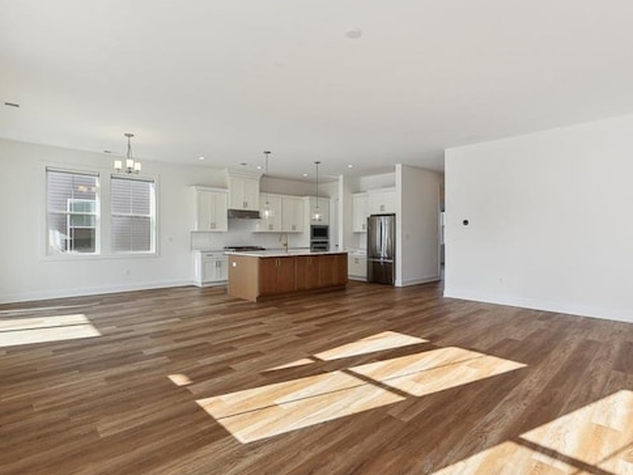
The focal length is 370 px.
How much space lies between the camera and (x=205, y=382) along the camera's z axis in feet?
10.5

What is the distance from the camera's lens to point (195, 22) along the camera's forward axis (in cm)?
303

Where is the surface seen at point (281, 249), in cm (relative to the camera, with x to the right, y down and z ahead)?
(-94, 34, 1063)

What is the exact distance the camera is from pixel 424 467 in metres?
1.94

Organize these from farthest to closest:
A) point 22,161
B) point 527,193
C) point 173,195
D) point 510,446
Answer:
point 173,195, point 22,161, point 527,193, point 510,446

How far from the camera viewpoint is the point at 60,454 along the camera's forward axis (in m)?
2.25

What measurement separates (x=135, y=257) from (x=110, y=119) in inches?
142

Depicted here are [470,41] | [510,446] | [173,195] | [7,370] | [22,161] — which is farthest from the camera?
[173,195]

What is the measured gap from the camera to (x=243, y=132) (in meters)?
6.16

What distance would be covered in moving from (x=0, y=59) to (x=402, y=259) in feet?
23.5

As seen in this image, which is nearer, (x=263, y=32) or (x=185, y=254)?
(x=263, y=32)

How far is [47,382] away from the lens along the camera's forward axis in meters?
3.34

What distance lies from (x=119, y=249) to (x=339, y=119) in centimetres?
569

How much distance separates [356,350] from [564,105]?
407 centimetres

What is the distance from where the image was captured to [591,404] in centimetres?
252

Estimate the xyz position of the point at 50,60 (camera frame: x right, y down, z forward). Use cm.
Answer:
(-252, -168, 379)

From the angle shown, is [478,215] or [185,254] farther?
[185,254]

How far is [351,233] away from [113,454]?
846 cm

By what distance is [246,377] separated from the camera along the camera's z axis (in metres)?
3.28

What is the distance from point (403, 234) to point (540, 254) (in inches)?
123

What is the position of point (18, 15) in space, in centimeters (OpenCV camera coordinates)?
(-225, -170, 306)

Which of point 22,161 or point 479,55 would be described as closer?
point 479,55

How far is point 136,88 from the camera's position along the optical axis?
4.39 meters
